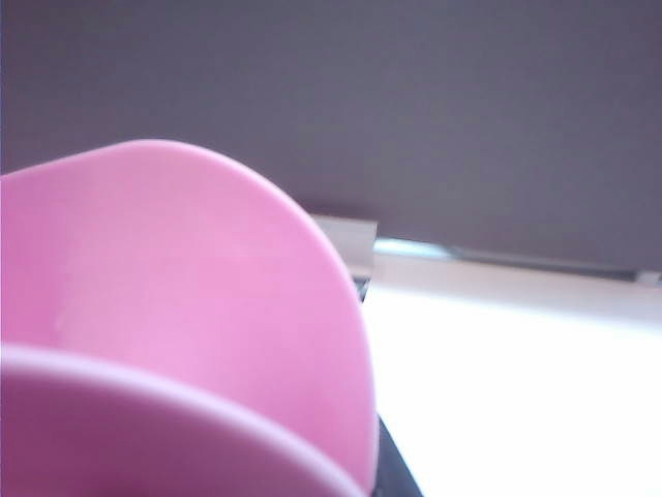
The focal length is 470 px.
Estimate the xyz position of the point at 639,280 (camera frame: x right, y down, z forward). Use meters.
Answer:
(0.364, 0.040, 0.569)

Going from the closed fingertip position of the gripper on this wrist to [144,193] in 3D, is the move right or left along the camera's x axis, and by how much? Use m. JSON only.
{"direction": "left", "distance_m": 0.033}

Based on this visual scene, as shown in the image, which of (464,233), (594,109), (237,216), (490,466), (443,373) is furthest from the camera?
(464,233)

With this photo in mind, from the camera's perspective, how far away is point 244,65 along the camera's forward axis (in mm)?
534

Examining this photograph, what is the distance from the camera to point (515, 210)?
1.806ft

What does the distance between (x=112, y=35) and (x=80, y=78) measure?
7.1 centimetres

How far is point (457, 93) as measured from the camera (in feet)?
1.664

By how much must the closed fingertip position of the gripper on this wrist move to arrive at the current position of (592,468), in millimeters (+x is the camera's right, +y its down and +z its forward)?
(175, 107, 212)

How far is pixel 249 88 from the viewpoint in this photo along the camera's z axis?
1.785 feet

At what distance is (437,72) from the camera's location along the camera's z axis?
1.648ft

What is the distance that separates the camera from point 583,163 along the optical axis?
0.515m

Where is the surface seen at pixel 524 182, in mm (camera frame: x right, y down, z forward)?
(213, -73, 535)

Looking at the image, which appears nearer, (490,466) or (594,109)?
(490,466)

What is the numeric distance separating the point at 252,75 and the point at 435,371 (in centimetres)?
37.7

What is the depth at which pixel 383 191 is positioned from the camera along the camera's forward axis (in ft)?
1.863

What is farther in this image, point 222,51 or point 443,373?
point 222,51

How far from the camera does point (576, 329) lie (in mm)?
467

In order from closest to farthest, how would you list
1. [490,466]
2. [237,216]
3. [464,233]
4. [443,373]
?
[237,216] < [490,466] < [443,373] < [464,233]

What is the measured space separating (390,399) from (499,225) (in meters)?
0.289

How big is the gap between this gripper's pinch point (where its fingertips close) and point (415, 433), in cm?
25.9

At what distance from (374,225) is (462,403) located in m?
0.253

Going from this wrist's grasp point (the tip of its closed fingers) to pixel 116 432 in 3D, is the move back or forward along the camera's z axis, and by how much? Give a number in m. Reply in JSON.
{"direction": "back", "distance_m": 0.044}

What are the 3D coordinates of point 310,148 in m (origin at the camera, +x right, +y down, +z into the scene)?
(-0.031, -0.117, 0.561)

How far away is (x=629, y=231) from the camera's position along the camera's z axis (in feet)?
1.766

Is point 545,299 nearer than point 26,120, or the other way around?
point 545,299

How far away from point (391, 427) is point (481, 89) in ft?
1.174

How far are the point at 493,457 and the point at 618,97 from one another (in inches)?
15.12
